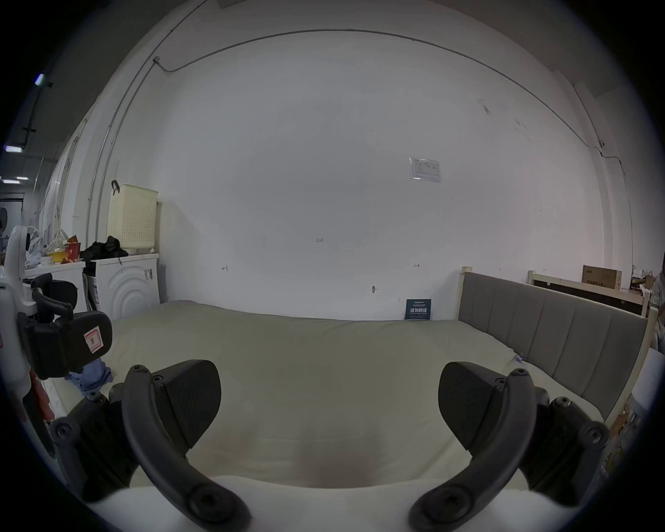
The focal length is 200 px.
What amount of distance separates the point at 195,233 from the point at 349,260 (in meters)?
1.102

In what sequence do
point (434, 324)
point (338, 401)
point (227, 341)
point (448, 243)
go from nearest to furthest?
1. point (338, 401)
2. point (227, 341)
3. point (434, 324)
4. point (448, 243)

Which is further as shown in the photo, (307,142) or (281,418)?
(307,142)

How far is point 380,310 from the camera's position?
1180 mm

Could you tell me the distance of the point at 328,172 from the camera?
3.698 feet

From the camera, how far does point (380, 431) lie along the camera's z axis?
343mm

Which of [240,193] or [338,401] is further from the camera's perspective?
[240,193]

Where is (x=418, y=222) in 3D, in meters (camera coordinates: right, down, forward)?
(0.540, -0.274, 1.137)

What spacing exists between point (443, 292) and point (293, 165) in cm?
127.8

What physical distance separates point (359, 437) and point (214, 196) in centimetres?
148.9

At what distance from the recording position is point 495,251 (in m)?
1.128

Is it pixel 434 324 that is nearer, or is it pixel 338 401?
pixel 338 401

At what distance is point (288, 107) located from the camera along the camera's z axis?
3.574 feet

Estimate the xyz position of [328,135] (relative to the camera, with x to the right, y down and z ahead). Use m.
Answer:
(-0.024, -0.854, 1.105)

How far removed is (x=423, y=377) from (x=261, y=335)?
700 mm

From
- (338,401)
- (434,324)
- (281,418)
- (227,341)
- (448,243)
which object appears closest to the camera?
(281,418)

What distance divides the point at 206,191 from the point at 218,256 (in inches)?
19.08

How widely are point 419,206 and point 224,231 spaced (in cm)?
127.2

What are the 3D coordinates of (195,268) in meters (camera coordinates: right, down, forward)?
(-0.985, 0.018, 1.197)

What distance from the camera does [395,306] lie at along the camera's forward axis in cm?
117.6

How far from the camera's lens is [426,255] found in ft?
3.772

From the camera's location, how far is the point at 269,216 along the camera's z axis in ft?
3.794

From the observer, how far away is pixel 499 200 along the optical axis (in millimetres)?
1097
